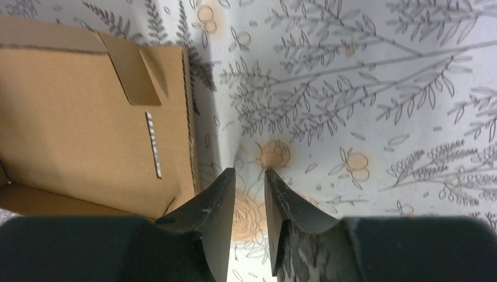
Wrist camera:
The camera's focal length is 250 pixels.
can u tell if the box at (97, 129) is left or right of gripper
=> left
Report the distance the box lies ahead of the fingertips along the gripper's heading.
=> around 4.5 cm
